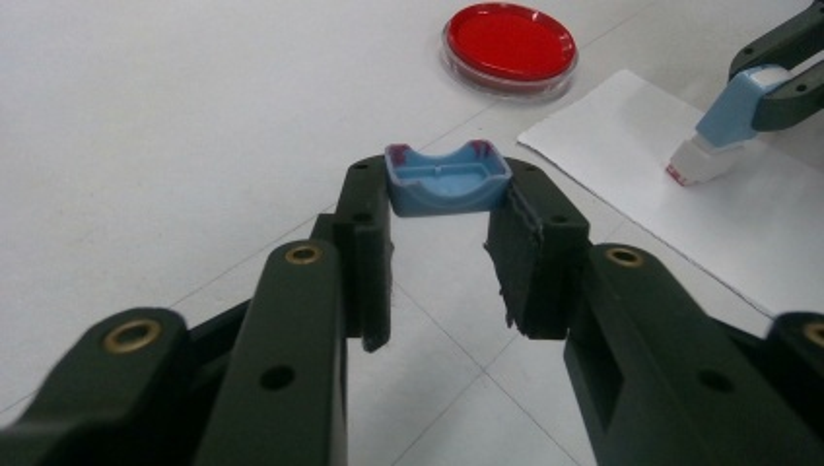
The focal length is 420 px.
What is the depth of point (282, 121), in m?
0.21
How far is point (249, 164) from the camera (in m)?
0.20
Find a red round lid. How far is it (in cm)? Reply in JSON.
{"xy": [508, 39], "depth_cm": 25.0}
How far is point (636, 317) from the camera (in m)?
0.06
